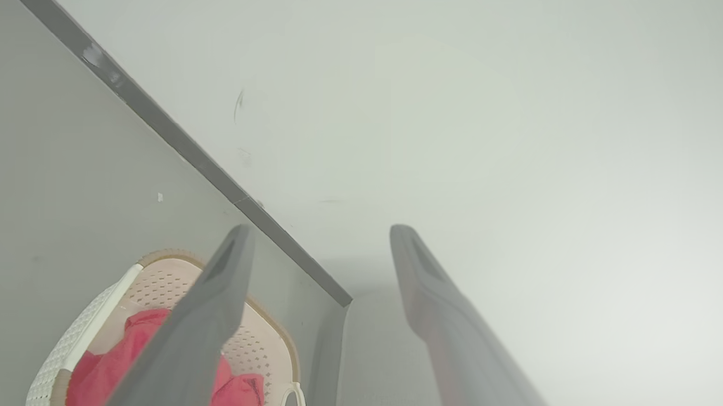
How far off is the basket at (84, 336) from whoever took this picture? approx. 27.2 cm
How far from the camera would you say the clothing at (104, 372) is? approx. 34.2 cm
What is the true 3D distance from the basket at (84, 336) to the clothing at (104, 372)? approx. 10.4 cm
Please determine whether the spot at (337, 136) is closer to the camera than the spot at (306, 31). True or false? false
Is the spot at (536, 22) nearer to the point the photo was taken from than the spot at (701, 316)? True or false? true
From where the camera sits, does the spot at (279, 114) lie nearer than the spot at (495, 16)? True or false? false
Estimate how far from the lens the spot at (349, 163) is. approx. 62.5 cm
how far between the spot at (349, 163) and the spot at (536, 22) approx. 34.6 cm
